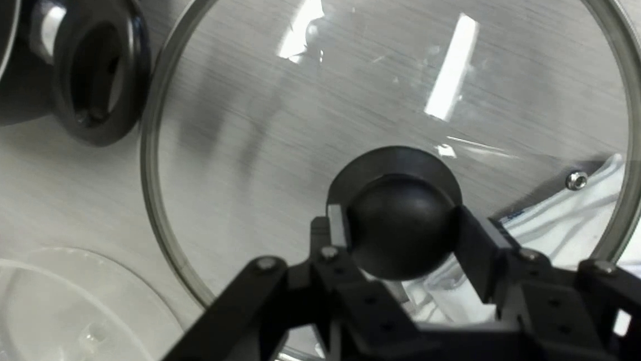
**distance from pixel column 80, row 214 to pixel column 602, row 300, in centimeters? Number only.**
37

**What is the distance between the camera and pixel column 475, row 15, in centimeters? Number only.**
23

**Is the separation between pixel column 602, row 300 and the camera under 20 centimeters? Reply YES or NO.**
YES.

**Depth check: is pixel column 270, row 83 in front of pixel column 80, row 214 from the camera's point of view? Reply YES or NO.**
YES.

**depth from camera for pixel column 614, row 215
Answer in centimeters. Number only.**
20

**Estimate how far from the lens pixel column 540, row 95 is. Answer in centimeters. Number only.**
23

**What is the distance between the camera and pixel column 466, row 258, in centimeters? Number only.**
16

